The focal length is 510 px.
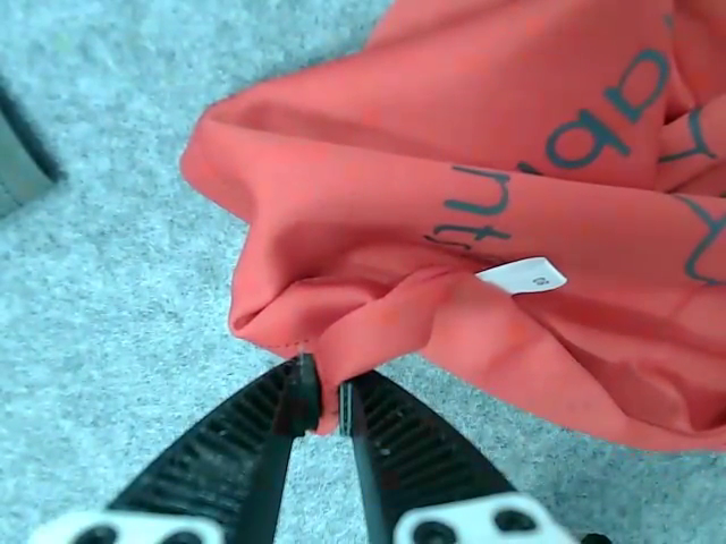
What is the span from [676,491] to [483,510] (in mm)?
154

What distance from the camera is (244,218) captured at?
0.136 metres

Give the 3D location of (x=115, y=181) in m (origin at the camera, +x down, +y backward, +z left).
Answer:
(-0.024, -0.142, 0.064)

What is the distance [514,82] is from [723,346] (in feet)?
0.301

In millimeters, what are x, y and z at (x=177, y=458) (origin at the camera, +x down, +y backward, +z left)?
(33, -90, 30)

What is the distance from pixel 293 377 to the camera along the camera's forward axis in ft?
0.387

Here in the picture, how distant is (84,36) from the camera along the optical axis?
12.8 cm

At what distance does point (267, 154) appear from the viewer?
0.380 feet

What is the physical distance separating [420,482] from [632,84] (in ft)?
0.312

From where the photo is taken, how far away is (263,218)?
4.78 inches

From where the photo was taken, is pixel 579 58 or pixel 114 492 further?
pixel 114 492

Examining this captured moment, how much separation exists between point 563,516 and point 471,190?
0.139m

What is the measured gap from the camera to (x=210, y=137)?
0.384 feet

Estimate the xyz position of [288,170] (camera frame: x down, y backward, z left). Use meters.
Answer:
(-0.022, -0.116, 0.014)

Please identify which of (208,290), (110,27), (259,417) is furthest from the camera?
(208,290)

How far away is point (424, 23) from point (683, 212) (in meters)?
0.072

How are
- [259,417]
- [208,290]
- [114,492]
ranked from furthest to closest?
[114,492]
[208,290]
[259,417]

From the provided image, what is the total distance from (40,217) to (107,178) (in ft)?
0.078

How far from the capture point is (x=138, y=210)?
145 millimetres

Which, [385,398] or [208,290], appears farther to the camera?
[208,290]

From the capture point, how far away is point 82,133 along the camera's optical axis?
0.449 ft

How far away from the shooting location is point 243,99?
0.118 m

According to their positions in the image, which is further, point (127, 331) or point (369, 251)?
point (127, 331)
